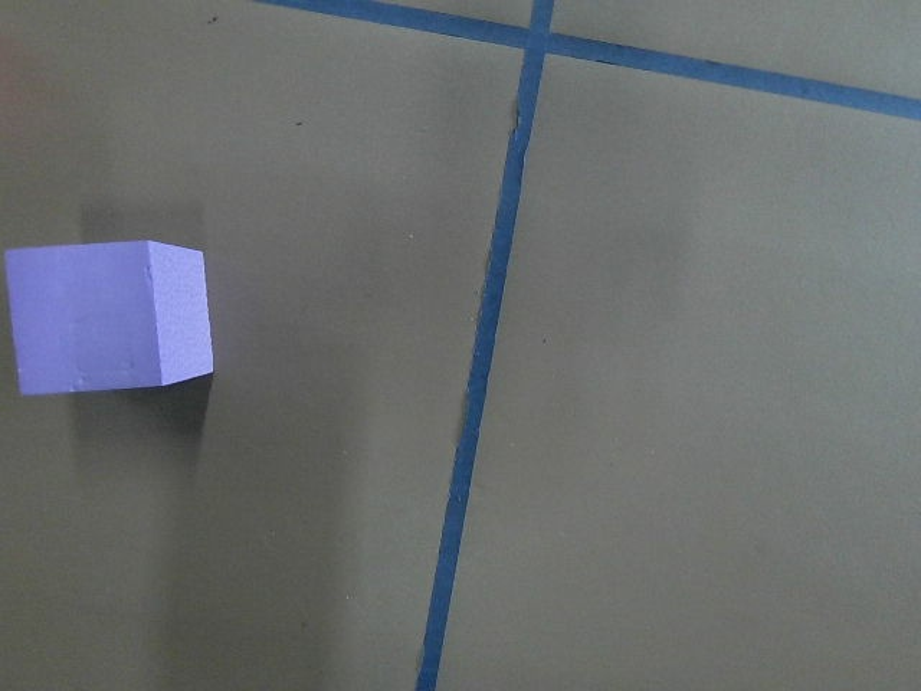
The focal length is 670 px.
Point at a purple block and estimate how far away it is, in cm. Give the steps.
Location: (110, 315)
Edges: (104, 244), (114, 387)
Span in the image = √((114 − 104)² + (387 − 244)²) = 143 px
Physical span ≈ 5.9 cm
Distance from the camera = focal length × physical span / span in the image = 670 × 5.9 / 143 = 27.6 cm
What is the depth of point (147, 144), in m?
0.33
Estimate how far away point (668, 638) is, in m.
0.35
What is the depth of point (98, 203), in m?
0.33
